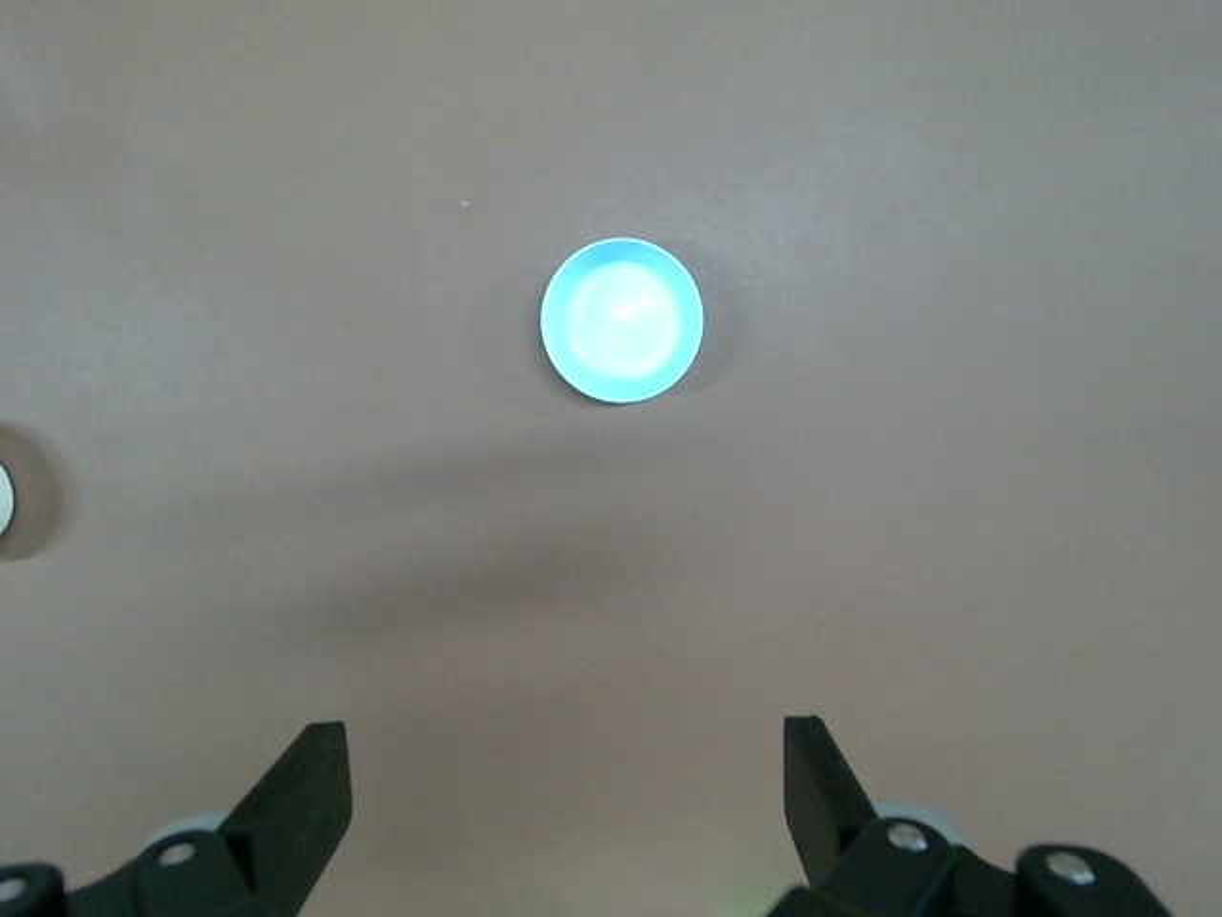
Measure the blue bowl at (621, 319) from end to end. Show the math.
Physical span ≈ 12.2 cm
Opposite edges: (621, 239), (621, 402)
Apparent span = 402 - 239 = 163 px
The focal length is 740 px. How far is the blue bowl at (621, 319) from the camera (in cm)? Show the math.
Depth = focal length * physical span / apparent span = 740 * 12.2 / 163 = 55.4 cm
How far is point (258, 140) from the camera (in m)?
0.575
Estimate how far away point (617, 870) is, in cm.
67.4
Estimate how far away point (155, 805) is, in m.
0.675
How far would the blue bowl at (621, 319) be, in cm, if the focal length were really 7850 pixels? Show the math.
Depth = focal length * physical span / apparent span = 7850 * 12.2 / 163 = 587.5 cm
